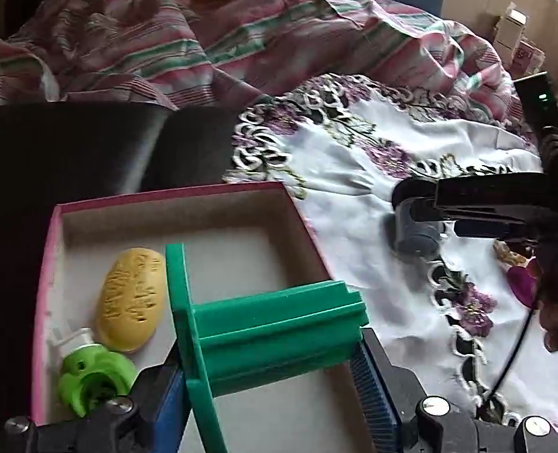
### What is the depth separation between the spot at pixel column 218, row 388 and the yellow soap seen at column 132, row 300, the farther of the two, in centimetres? Reply in plain English.
That's about 9.9 centimeters.

### What is the depth separation between the green plastic spool seen at column 261, row 329 and the spot at pixel column 105, row 258, the farther of the two, in centimetres? Reply in plain English.
That's about 14.0 centimeters.

### What is the depth separation between the spot at pixel column 316, row 353 and the spot at pixel column 263, row 288, the farther of the two, in centimetres? Reply in plain English.
That's about 14.7 centimeters.

### What is the depth separation between the spot at pixel column 502, row 225 and the spot at pixel column 197, row 172, the farther of the two, in centimetres? Reply in plain English.
That's about 9.1 centimeters.

### Say the depth of the pink box seen at column 56, row 242. Use centimetres. Reply in plain English.
22.6 centimeters or so.

### How much distance separates the camera from the spot at pixel column 420, row 326, in centimetres? Reply in plain English.
It's roughly 25.5 centimeters from the lens.

### Estimate, in the real 3D scene, the distance from the pink box seen at column 56, row 242 to the green plastic spool seen at column 261, row 329. Use centimetres. Reply in plain English.
It comes to 19.8 centimeters.

### How far do you reckon the spot at pixel column 502, row 225 is from the yellow soap seen at column 132, row 300, in centimetres? Reply in plain English.
Somewhere around 27.5 centimeters.

